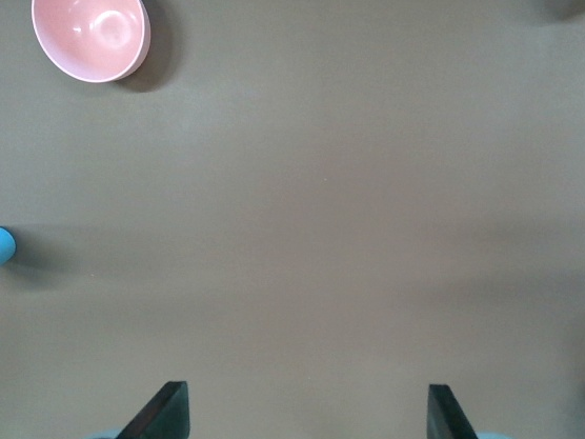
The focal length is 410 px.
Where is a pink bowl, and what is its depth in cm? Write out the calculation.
Position in the image: (92, 33)
Edge pixels: (37, 37), (149, 37)
Size in the image = 149 - 37 = 112 px
Actual size ~ 13.5 cm
Depth = focal length * actual size / size in the image = 410 * 13.5 / 112 = 49.4 cm
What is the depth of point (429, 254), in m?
0.592
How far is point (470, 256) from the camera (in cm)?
59.0
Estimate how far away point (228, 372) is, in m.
0.655
